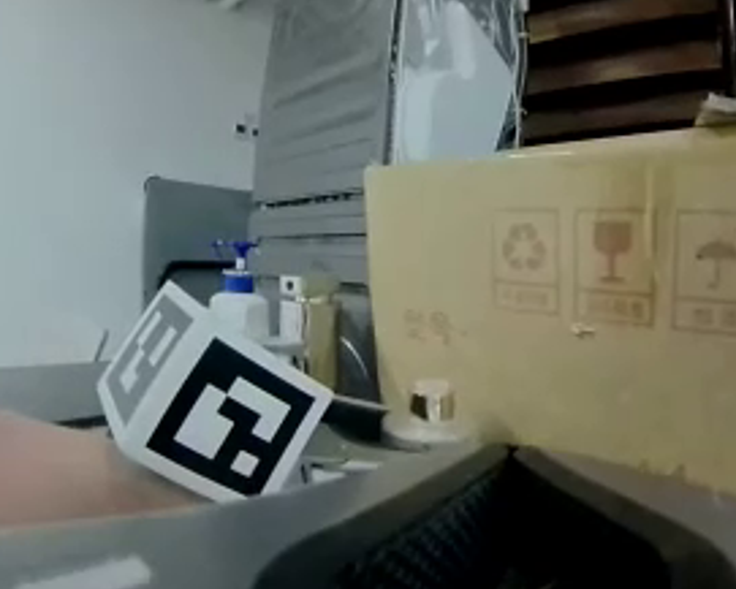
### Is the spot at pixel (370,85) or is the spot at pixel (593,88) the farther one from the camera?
The spot at pixel (593,88).

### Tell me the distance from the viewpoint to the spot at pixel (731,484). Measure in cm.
17.6 centimeters.

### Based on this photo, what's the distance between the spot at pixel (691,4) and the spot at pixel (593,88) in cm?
61.0 centimeters.

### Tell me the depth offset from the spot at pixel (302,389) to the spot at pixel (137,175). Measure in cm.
195.7 centimeters.

